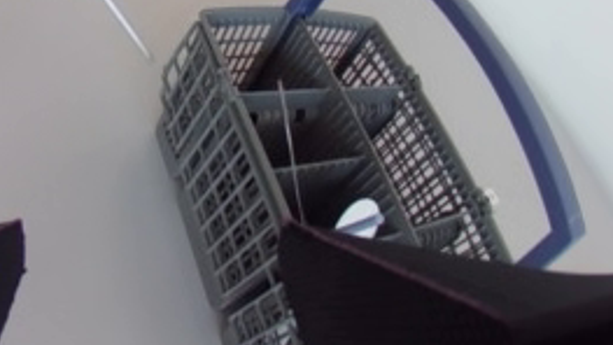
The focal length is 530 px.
**From the camera, how far is the basket at (332, 180)?**
Roughly 310 millimeters from the viewpoint.

**From the camera, how far is the surface at (38, 157)?**
Roughly 326 millimeters from the viewpoint.

**From the camera, how far is the surface at (8, 255)?**
Roughly 89 millimeters from the viewpoint.

**From the camera, how far is the surface at (245, 322)?**
Roughly 289 millimeters from the viewpoint.

**From the camera, how far is the surface at (75, 78)?**
Roughly 375 millimeters from the viewpoint.

